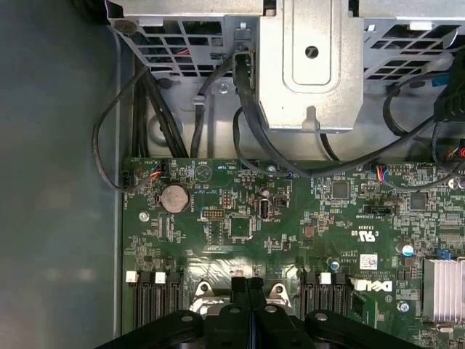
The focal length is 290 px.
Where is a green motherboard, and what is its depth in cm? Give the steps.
Position in the image: (344, 241)
Endpoints: (123, 243), (460, 260)
Apparent span = sqrt((460 - 123)^2 + (260 - 243)^2) = 337 px
True span: about 24.7 cm
Depth = focal length * true span / apparent span = 290 * 24.7 / 337 = 21.3 cm
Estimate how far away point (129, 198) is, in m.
0.216
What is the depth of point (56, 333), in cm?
14.1
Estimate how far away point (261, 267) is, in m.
0.215
